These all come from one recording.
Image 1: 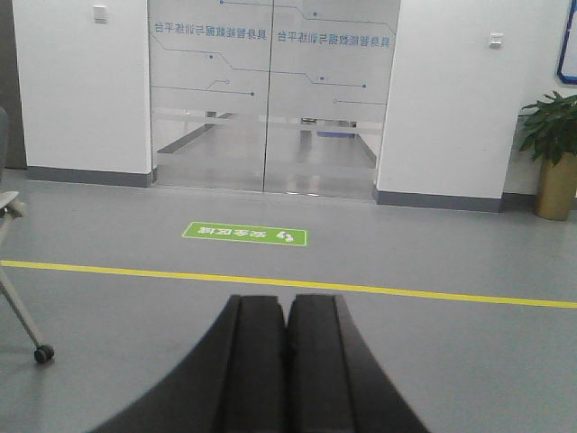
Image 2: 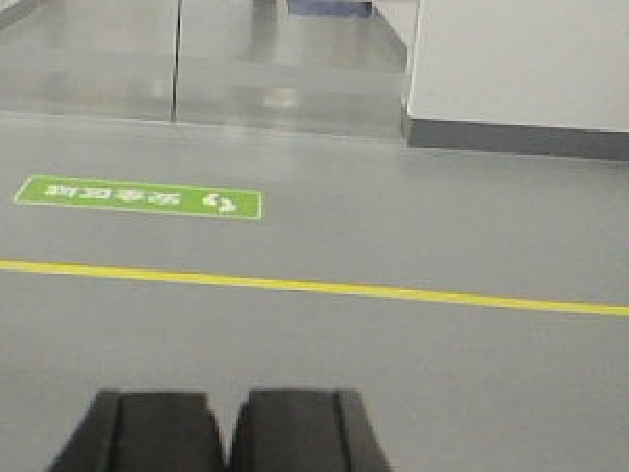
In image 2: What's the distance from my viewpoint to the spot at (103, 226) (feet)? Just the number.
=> 9.5
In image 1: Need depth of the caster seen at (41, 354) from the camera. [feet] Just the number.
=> 4.9
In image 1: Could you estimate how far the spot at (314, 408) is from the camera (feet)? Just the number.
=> 0.3
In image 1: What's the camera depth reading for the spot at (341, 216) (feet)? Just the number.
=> 10.5
